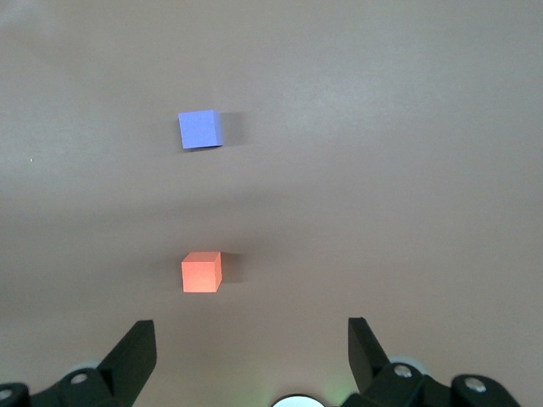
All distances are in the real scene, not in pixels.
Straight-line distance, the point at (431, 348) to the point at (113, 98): 0.818 m.
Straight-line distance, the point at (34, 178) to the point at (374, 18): 0.716 m.
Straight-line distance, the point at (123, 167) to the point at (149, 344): 0.563 m.
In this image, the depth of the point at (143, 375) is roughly 0.135 m.
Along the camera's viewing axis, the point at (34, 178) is 0.652 m out.
